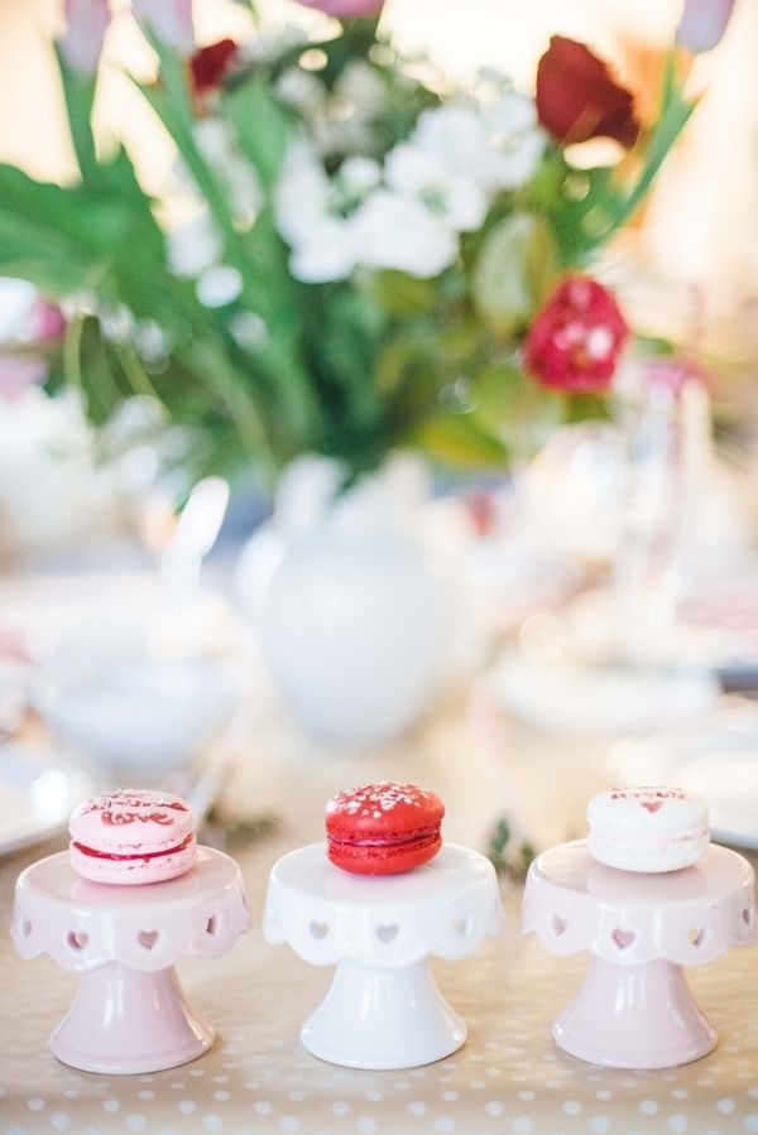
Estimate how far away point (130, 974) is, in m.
0.84
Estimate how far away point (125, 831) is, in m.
0.84
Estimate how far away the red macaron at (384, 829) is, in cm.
83.6
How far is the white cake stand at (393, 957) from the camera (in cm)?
83.5
